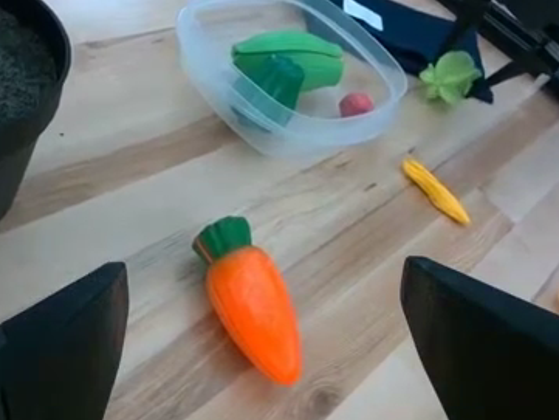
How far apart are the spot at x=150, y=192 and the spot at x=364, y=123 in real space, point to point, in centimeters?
~16.1 cm.
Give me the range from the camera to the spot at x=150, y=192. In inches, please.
~12.2 in.
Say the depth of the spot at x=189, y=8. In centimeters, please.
~38.2 cm.
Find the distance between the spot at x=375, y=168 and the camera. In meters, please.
~0.421 m.
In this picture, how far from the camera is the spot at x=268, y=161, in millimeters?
~373 mm.
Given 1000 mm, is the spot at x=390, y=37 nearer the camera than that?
Yep.
